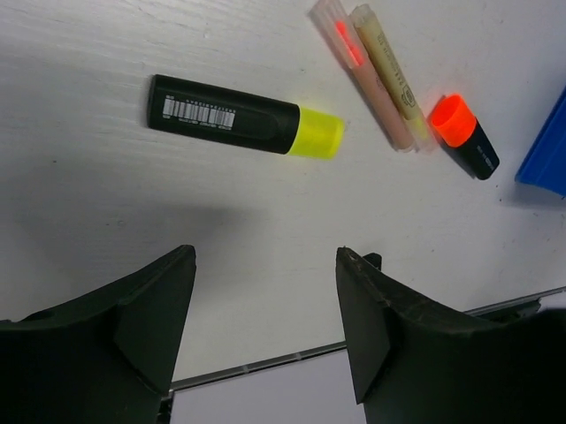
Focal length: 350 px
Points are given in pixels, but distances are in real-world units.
spatial distance the spot at 405,369 to the spot at 301,161: 160 mm
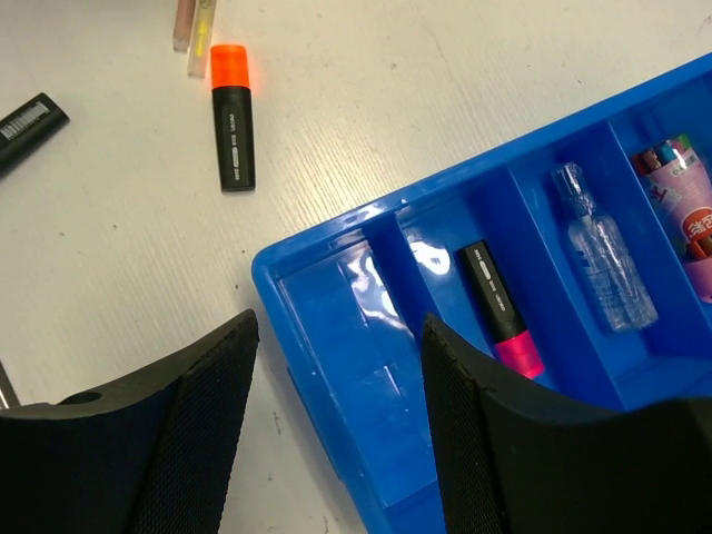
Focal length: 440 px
spatial distance the spot at 27,214 to the spot at 215,81: 160 mm
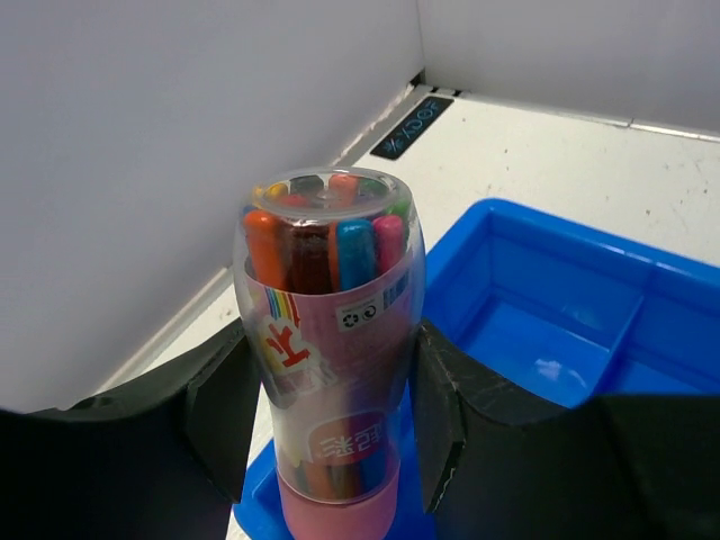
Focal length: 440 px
spatial distance the spot at 132,144 to the spot at 611,275: 298 mm
